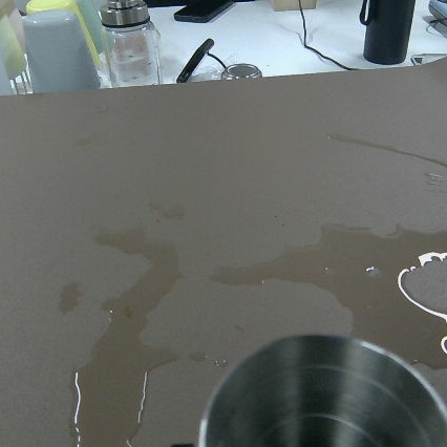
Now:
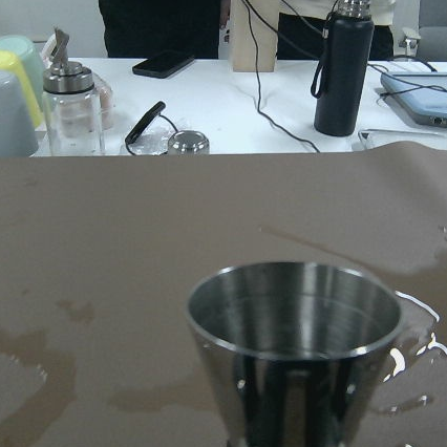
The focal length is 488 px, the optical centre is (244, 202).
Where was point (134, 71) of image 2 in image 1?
[176, 18]
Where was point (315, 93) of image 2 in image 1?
[364, 21]
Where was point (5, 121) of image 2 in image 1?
[70, 56]
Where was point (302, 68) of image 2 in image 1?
[345, 3]
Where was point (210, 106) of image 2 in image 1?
[256, 45]
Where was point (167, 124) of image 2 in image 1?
[216, 63]
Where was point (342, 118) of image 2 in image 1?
[393, 44]
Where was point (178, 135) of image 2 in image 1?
[231, 69]
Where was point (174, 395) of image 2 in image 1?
[271, 272]
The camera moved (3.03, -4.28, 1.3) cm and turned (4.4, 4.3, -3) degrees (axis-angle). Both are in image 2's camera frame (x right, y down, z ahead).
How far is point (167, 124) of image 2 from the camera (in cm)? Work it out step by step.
In image 1: (216, 63)
Lens distortion: small
With the camera's turn undone = (216, 63) rotated by (-4.4, -4.3, 3) degrees = (186, 100)
Parallax in y = 100 − 124 = -24 px
Pixels from centre = 100 − 202 = -102 px
Depth = (focal length × move down − pixels from centre × move ahead) ÷ parallax = (488 × (-4.28) − (-102) × 1.3) ÷ (-24) = (-2088.64 − (-132.6)) ÷ (-24) = -1956.04 ÷ (-24) = 81.5 cm
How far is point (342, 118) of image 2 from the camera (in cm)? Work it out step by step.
In image 1: (393, 44)
Lens distortion: small
With the camera's turn undone = (393, 44) rotated by (-4.4, -4.3, 3) degrees = (358, 94)
Parallax in y = 94 − 118 = -24 px
Pixels from centre = 94 − 202 = -108 px
Depth = (focal length × move down − pixels from centre × move ahead) ÷ parallax = (488 × (-4.28) − (-108) × 1.3) ÷ (-24) = (-2088.64 − (-140.4)) ÷ (-24) = -1948.24 ÷ (-24) = 81.2 cm
